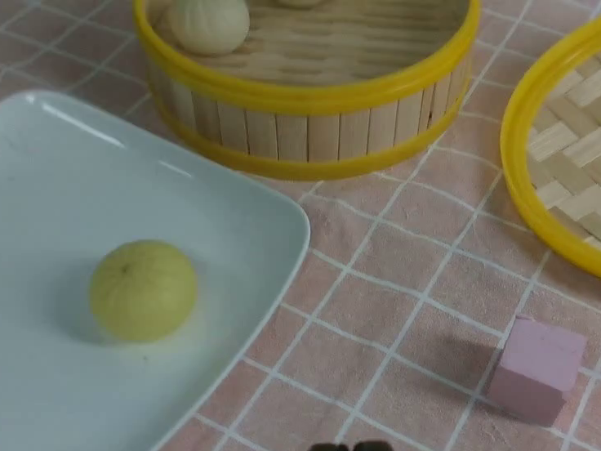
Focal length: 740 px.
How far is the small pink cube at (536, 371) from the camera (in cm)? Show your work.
Actual size ≈ 4.7 cm
Edges: (519, 417), (554, 326)
Size in the image = sqrt((554 - 519)^2 + (417 - 326)^2) = 97 px
Distance = focal length * actual size / size in the image = 740 * 4.7 / 97 = 35.9 cm
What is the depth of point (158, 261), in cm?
36.8
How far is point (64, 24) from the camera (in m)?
0.569
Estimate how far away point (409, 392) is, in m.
0.374
